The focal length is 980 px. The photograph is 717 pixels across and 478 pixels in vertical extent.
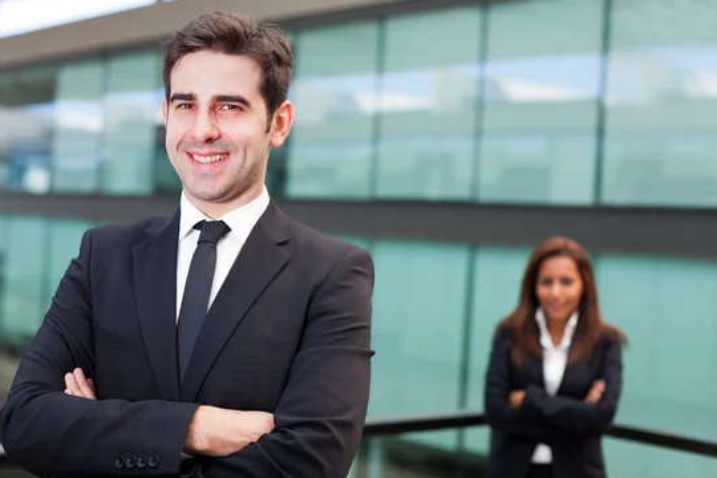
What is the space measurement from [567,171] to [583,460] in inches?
271

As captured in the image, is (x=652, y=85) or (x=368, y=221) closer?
(x=652, y=85)

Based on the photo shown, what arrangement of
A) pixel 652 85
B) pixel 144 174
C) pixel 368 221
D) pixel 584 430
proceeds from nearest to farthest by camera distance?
pixel 584 430, pixel 652 85, pixel 368 221, pixel 144 174

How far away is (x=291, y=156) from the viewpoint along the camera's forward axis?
1348cm

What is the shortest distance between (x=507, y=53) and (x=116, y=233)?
9.46 metres

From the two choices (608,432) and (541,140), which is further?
(541,140)

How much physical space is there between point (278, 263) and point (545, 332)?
2.59 m

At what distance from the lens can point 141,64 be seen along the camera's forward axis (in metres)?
16.6

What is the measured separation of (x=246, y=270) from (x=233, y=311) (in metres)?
0.11

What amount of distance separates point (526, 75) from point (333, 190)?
10.3 feet

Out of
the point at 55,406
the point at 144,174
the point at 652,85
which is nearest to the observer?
the point at 55,406

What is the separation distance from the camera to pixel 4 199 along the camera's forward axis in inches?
770

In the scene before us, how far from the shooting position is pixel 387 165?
1236 cm

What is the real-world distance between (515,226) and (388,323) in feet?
7.21

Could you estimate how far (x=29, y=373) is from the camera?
2.14 meters

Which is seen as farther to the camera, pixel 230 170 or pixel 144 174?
pixel 144 174

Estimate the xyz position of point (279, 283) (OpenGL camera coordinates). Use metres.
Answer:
(-0.17, -0.10, -2.13)

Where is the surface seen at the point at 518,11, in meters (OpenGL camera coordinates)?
(1.81, 2.58, -11.13)

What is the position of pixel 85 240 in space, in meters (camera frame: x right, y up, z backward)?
(-0.62, 0.00, -2.25)

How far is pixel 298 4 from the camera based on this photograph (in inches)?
528

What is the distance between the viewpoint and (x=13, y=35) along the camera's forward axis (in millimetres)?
19659

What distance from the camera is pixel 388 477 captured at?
5258 millimetres

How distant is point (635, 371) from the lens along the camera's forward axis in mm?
10166
